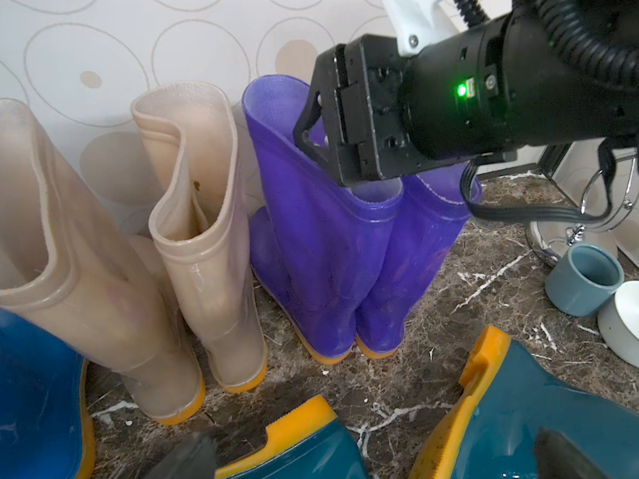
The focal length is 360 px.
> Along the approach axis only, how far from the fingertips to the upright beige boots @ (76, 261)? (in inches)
4.1
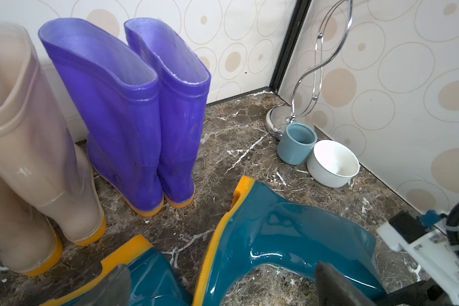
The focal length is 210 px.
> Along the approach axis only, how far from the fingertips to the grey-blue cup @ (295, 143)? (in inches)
14.7
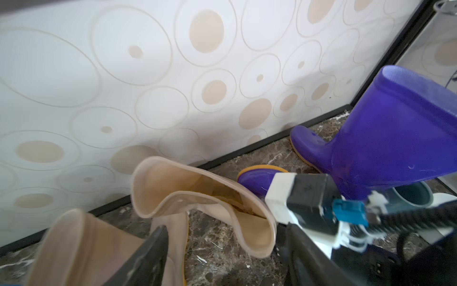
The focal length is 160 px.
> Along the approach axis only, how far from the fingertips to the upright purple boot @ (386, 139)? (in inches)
6.8
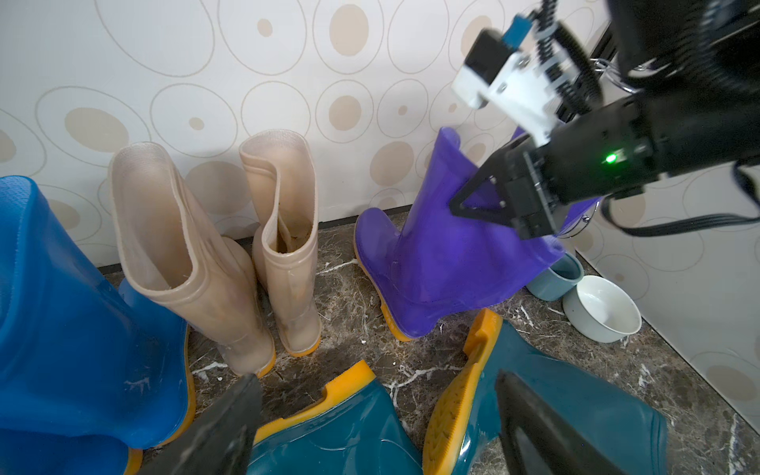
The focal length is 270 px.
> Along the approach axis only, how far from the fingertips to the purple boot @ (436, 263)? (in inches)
8.0
